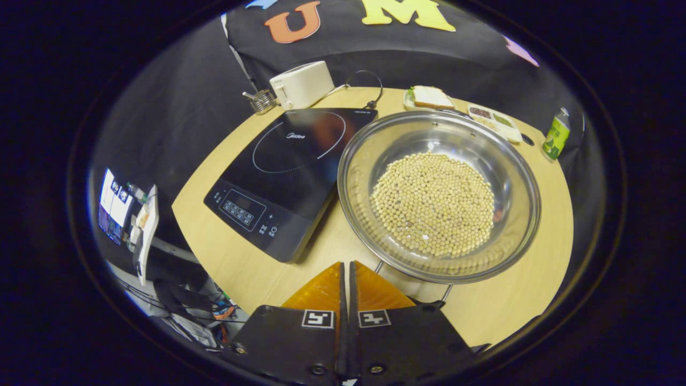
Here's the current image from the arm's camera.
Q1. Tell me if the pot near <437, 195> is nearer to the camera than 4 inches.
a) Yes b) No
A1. b) No

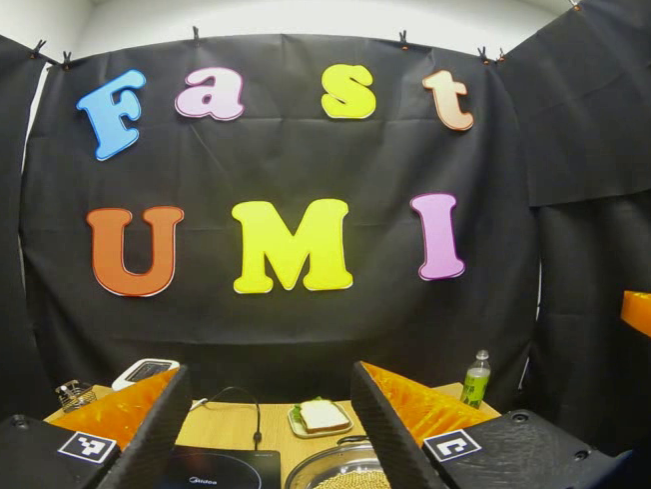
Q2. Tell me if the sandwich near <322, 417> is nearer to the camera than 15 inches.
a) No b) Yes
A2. a) No

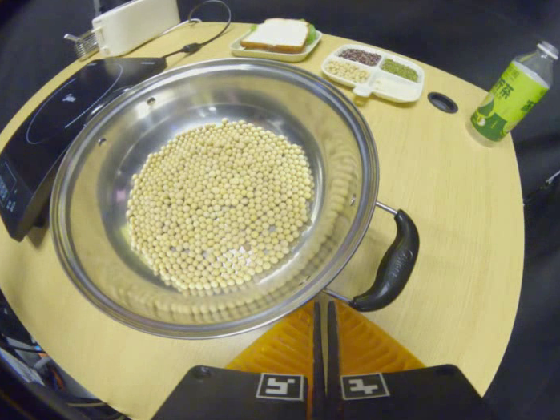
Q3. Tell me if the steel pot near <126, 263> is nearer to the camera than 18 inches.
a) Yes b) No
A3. a) Yes

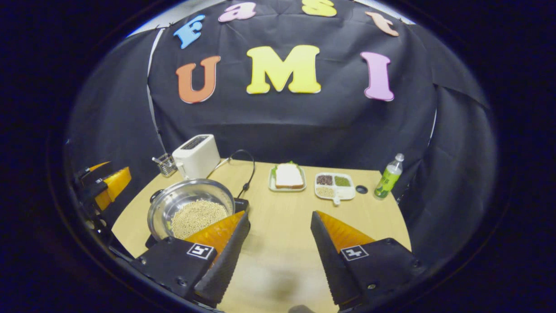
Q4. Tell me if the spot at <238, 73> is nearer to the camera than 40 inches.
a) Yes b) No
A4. a) Yes

